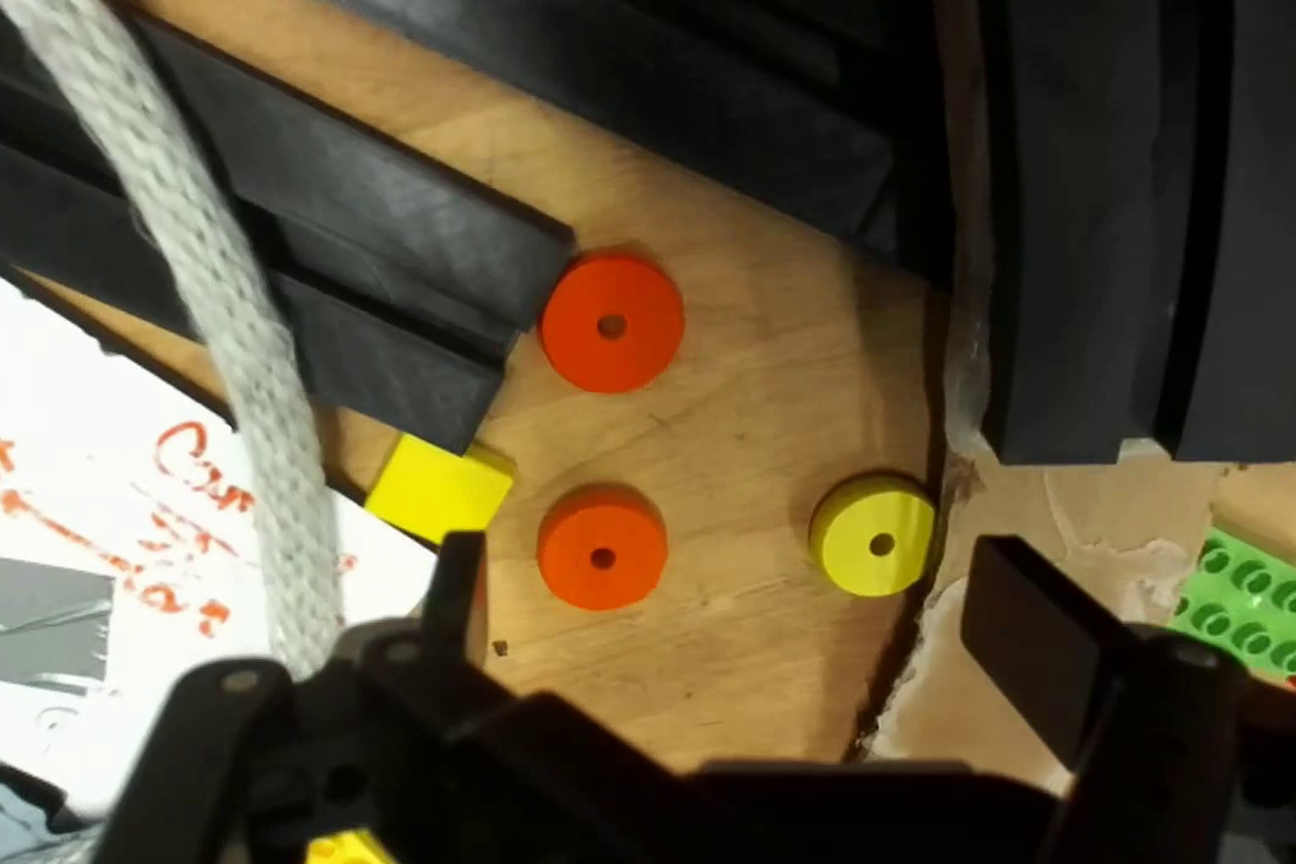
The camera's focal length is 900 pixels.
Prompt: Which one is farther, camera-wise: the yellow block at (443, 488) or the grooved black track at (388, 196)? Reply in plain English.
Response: The more distant is the yellow block.

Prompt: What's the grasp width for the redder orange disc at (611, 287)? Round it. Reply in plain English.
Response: Something like 3cm.

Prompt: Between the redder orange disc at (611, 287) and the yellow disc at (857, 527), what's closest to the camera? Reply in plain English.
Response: Going with the redder orange disc.

